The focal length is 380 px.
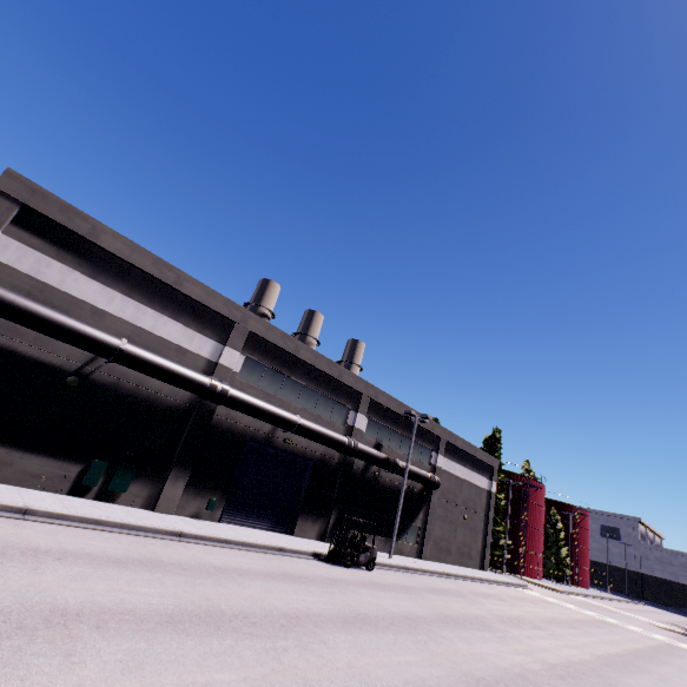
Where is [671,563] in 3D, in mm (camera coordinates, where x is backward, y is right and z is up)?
(-76049, 67281, -45238)

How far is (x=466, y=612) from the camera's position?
16073mm

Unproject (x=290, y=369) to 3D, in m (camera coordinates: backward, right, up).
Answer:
(-23.95, -3.28, -1.65)

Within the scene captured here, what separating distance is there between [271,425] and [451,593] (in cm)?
1320

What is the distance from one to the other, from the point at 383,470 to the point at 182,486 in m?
15.1

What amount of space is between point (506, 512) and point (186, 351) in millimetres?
48038

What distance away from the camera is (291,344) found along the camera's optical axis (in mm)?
23840

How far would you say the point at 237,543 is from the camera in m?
16.4

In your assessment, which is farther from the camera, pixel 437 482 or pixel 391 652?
pixel 437 482

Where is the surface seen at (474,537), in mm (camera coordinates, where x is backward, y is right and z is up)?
(-36937, 12874, -19034)

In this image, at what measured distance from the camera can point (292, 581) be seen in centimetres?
1316

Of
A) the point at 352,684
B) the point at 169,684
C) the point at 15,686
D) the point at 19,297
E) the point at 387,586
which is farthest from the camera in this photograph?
the point at 387,586

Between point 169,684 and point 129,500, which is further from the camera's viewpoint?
point 129,500

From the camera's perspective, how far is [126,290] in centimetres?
1801

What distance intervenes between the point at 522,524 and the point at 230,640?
53501 mm

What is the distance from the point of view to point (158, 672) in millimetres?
5649

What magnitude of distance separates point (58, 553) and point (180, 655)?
5427 mm

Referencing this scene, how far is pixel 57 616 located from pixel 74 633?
0.64 metres

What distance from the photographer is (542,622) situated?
18.7 m

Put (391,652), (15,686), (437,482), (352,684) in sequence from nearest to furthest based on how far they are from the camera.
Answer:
(15,686), (352,684), (391,652), (437,482)

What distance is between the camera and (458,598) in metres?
19.1

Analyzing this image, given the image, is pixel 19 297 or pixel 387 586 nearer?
pixel 19 297

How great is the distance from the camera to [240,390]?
21.5m
